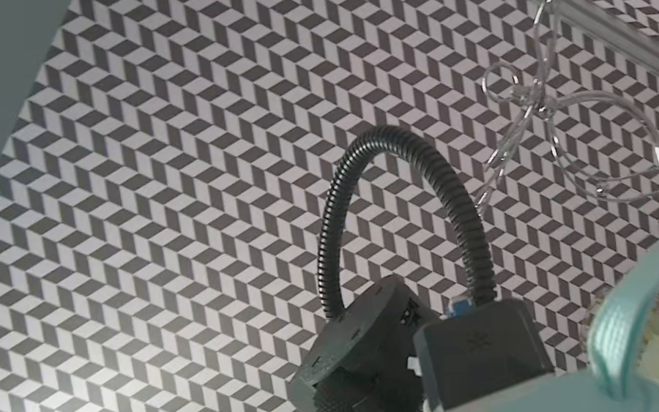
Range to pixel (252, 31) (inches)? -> 30.0 inches
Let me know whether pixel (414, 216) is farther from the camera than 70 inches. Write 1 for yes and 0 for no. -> 0
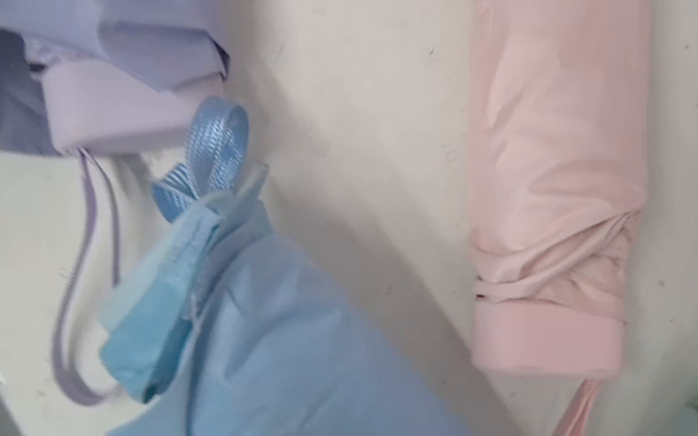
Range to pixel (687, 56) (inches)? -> 11.1 inches
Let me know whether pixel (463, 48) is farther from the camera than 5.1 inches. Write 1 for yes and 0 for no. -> 1
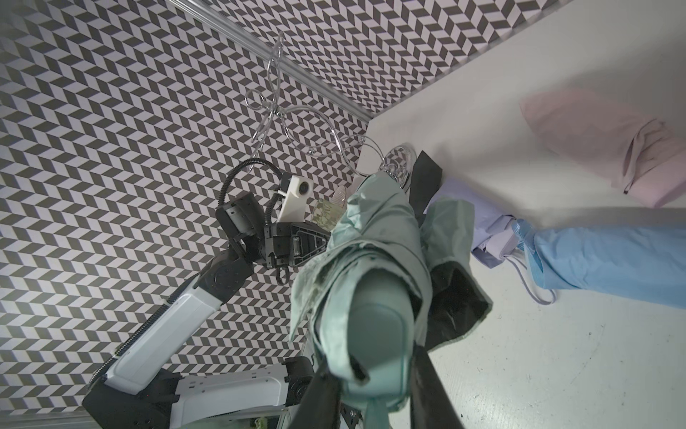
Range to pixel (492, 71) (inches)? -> 17.3 inches
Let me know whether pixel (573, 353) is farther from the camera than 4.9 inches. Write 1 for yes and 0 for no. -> 1
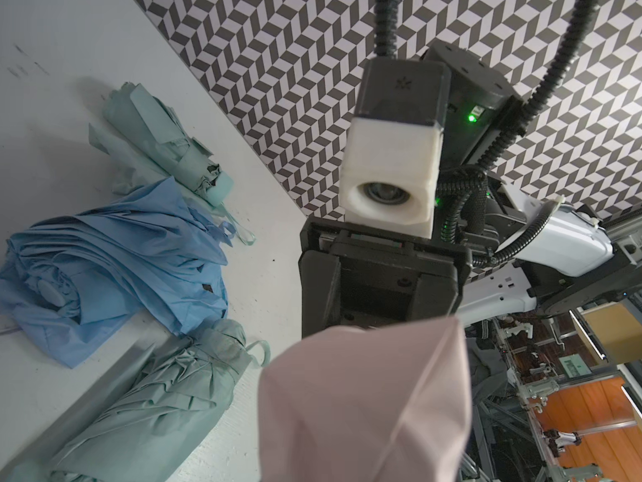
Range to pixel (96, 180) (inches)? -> 13.0 inches
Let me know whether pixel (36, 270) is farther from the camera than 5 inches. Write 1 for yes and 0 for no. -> 1
